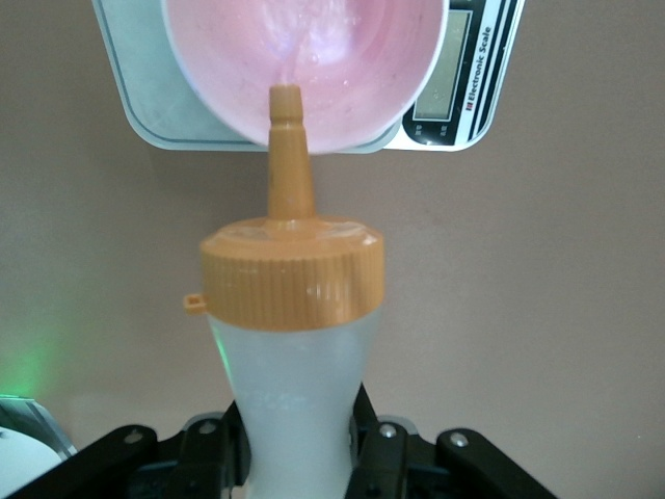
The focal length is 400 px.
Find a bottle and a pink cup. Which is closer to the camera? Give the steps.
Bottle: at (292, 296), depth ≈ 10.0 cm
Pink cup: at (358, 56), depth ≈ 16.9 cm
Compare the depths: 10.0 < 16.9
Answer: bottle
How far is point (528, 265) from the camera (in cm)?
31.4
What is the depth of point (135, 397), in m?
0.439
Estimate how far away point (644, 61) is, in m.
0.224
